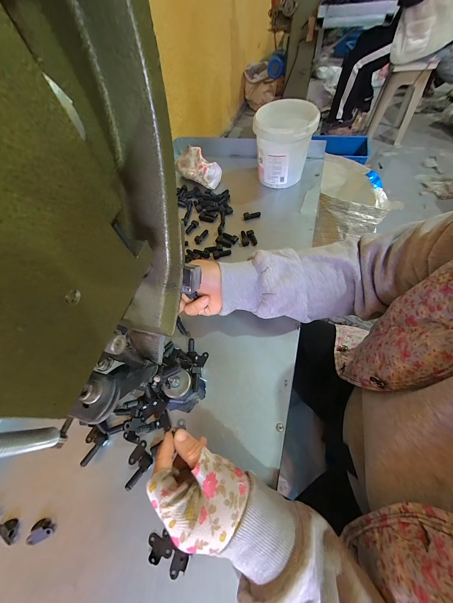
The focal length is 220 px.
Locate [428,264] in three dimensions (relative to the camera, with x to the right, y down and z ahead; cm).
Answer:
(21.6, -4.0, 23.2)

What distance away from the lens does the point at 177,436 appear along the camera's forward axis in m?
0.229

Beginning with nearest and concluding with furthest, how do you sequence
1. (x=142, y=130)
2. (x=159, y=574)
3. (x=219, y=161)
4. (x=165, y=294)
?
(x=142, y=130), (x=165, y=294), (x=159, y=574), (x=219, y=161)

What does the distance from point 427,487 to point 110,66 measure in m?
0.377

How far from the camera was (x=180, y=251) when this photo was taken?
0.158m

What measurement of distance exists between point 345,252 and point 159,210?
27.0 cm

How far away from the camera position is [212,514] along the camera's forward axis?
0.186 m

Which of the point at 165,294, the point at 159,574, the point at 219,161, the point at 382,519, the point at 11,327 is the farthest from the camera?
the point at 219,161

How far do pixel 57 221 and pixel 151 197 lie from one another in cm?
7.1

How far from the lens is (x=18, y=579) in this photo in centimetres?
24.0

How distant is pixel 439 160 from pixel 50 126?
2.546m

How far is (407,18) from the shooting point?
50.79 inches

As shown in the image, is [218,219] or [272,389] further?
[218,219]

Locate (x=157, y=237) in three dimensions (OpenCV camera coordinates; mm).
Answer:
(-46, -43, 145)

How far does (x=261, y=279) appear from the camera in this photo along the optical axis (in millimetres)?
292

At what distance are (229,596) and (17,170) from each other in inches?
14.83

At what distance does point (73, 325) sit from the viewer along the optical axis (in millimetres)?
89

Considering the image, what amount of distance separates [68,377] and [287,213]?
0.478m

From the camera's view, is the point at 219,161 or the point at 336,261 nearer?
the point at 336,261

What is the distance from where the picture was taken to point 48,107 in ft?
0.230

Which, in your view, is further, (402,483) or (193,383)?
(193,383)

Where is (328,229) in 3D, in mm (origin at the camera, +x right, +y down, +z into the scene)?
(317, -224, 679)

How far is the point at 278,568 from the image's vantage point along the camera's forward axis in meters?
0.180
